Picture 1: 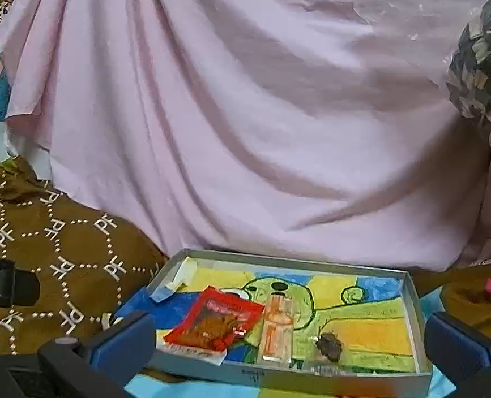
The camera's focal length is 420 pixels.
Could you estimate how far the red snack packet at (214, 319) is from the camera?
Somewhere near 480 mm.
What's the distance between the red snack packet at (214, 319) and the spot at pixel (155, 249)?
Around 191 mm.
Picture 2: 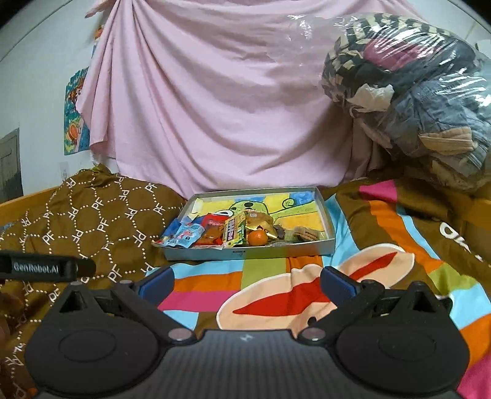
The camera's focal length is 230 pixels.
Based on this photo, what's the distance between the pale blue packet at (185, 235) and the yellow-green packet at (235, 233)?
~99 mm
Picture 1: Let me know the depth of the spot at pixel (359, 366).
Looks like 422 mm.
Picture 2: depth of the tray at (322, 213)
It's 528 mm away.
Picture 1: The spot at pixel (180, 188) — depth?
About 670 mm from the camera.
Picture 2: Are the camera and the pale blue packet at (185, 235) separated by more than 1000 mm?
no
